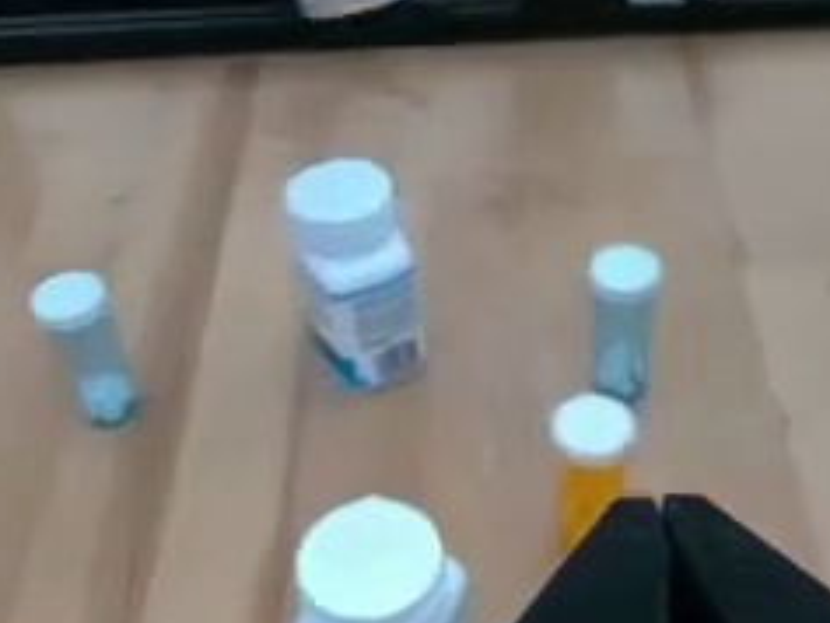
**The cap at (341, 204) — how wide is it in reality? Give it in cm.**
Close to 3.9cm.

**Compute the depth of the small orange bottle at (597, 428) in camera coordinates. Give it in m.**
Depth: 0.364m.

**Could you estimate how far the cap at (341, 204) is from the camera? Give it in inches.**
Close to 16.3in.

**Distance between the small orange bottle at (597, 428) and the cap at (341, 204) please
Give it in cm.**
13.0cm or so.

